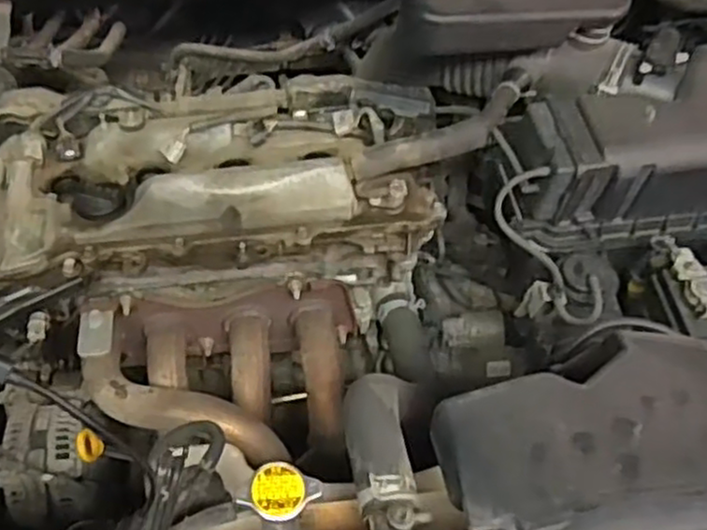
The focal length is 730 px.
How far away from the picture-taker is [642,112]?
2.692 feet

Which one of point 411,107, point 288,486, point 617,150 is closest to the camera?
point 288,486

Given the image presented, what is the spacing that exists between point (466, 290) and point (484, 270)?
0.086m

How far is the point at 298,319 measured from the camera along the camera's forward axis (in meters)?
0.871

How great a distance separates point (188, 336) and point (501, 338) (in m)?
0.427

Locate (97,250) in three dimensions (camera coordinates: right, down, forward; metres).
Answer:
(-0.276, -0.015, 0.757)

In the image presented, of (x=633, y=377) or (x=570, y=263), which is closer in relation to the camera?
(x=633, y=377)

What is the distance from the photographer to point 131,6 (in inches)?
44.48

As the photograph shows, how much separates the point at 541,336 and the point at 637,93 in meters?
0.297

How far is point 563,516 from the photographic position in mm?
510

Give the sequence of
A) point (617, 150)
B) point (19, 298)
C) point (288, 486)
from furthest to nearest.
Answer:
point (617, 150) → point (19, 298) → point (288, 486)

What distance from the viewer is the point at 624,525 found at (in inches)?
19.82

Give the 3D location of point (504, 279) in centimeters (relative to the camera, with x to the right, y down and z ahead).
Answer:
(21.2, 2.4, 110.6)

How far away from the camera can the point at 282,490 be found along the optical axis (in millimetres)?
513

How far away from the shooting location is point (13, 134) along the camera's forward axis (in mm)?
839

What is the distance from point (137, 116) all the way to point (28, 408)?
37.4 centimetres

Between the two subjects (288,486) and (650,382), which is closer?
(288,486)

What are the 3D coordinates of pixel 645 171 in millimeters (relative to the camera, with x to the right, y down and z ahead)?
(290, -93, 802)

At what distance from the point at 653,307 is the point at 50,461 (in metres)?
0.684

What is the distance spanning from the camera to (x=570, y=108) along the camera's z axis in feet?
2.718

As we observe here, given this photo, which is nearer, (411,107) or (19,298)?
(19,298)

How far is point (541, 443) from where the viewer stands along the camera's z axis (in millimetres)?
543

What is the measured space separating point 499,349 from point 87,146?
0.606m
